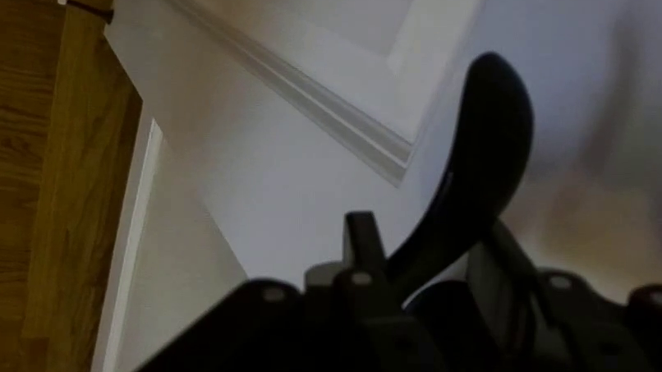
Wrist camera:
Which one is closer to the lens, the point at (594, 335) or the point at (35, 47), in this image? point at (594, 335)
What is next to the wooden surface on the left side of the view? A white panel with a pale edge is next to the wooden surface.
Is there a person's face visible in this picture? No, there is no face visible in the picture.
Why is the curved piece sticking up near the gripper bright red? It isn't bright red; the curved piece is black.
What's the camera's distance to the small black curved lever handle @ (488, 122) (inches)? Round it. 6
Could you check if the point at (6, 124) is closer to the camera than 96 in? Answer yes or no. yes
